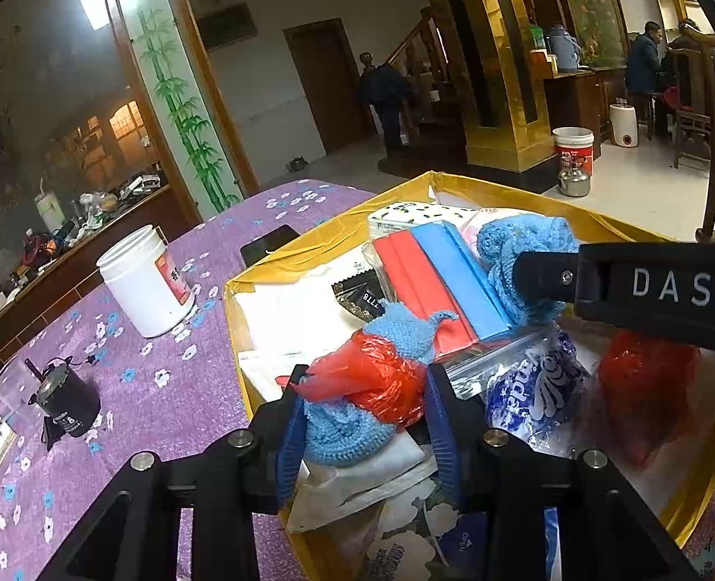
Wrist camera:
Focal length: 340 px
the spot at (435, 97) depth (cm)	305.4
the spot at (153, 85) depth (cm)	94.8
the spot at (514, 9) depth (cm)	131.2
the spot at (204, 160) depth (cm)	118.1
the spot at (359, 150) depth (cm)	425.9
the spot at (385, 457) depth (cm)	10.9
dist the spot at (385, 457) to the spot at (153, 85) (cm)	142.1
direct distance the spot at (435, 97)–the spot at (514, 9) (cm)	178.2
